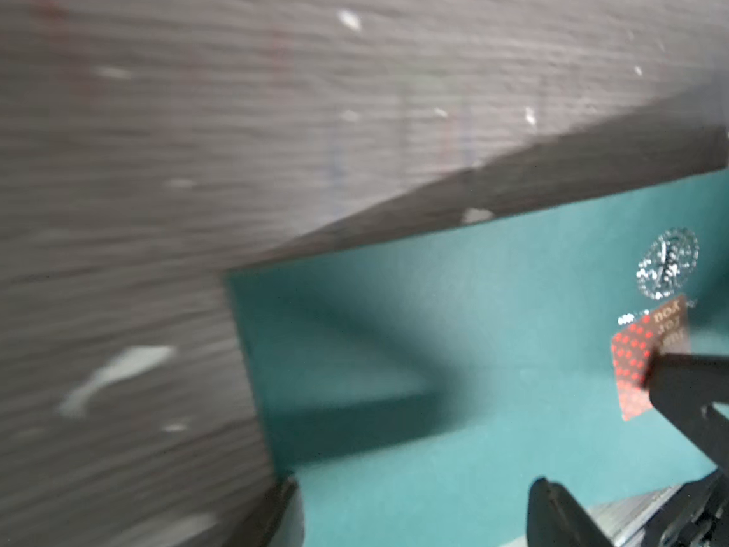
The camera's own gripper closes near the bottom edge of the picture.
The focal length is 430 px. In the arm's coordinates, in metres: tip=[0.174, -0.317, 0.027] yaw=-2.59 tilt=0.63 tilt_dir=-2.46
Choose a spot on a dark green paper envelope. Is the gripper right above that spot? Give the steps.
Dark green paper envelope: at (426, 348)
Spot straight below the gripper: (377, 478)
Gap right in the image ≈ 0.012 m
Gap up in the image ≈ 0.031 m
Image right, in the arm's axes = (cos(yaw), sin(yaw)) = (cos(-2.59), sin(-2.59)) = (-0.852, -0.524)
Image up, in the arm's axes = (-sin(yaw), cos(yaw)) = (0.524, -0.852)
Move = gap right × image right + gap up × image up = 0.012 × (-0.852, -0.524) + 0.031 × (0.524, -0.852) = (0.006, -0.033) m
New position = tip + move = (0.174, -0.317) + (0.006, -0.033) = (0.180, -0.350) m
Distance to move = √(0.006² + (-0.033)²) = 0.034 m
Lined up (within 0.02 m)? 0.034 ≥ 0.02, so no
